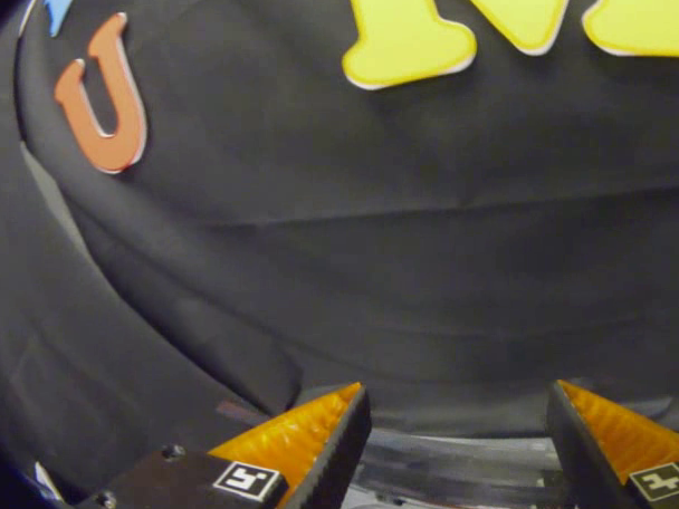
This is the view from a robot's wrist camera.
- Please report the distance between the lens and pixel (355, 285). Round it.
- 55 centimetres.
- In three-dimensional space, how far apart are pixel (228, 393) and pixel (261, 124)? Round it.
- 90 centimetres.
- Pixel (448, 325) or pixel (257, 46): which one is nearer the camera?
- Pixel (257, 46).
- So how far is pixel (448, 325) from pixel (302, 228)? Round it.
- 29 centimetres.
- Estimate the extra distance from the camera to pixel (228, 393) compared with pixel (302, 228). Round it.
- 48 centimetres.
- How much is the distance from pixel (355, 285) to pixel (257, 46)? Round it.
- 40 centimetres.
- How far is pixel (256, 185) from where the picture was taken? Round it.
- 47 centimetres.
